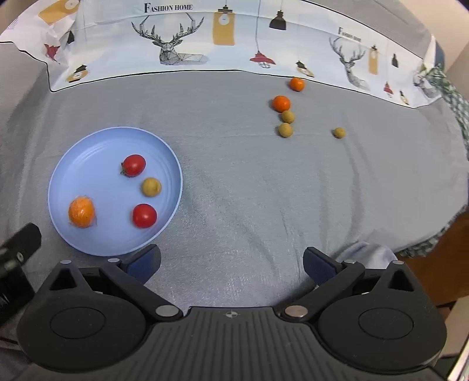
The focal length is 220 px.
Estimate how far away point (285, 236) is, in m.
0.299
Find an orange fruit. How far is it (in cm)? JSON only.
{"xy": [81, 212], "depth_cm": 21.3}
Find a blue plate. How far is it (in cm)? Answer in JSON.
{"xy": [88, 152], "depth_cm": 27.4}
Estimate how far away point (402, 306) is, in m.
0.048
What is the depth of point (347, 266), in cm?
8.3
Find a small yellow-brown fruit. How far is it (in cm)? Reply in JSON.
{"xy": [151, 187], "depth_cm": 26.7}
